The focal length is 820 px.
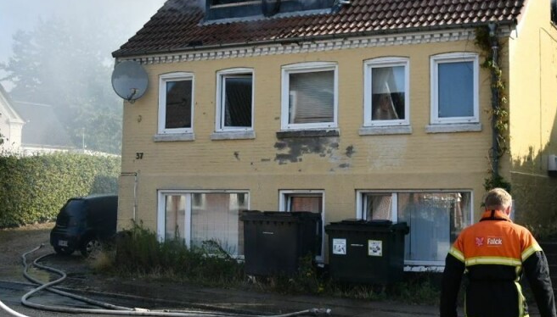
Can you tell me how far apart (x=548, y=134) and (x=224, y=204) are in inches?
281

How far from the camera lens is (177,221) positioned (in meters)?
18.2

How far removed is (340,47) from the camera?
16.3 meters

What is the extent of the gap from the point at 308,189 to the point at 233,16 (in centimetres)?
459

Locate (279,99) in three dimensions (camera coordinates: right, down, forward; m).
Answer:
(0.03, -1.22, 16.94)

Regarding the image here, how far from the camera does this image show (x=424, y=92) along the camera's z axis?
15.5 m

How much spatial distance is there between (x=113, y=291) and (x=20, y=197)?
40.6 ft

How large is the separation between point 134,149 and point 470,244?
13395 mm

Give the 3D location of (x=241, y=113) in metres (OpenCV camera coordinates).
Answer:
(-0.79, -0.97, 17.59)

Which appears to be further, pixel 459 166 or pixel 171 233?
pixel 171 233

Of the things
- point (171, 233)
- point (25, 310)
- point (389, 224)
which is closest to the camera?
point (25, 310)

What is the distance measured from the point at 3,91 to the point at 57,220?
78.3 ft

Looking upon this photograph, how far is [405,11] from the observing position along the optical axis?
16034 millimetres

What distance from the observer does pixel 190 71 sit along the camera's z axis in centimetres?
1801

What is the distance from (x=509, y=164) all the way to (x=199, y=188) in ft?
21.6

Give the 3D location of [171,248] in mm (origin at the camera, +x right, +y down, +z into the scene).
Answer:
(-2197, 1848, 16902)

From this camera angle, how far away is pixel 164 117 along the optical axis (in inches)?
723

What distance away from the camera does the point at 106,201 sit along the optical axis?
20784 mm

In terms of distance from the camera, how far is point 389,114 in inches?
629

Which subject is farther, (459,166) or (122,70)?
(122,70)

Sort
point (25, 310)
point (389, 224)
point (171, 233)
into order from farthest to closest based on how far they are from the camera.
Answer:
1. point (171, 233)
2. point (389, 224)
3. point (25, 310)

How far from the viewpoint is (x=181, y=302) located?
13.5 metres
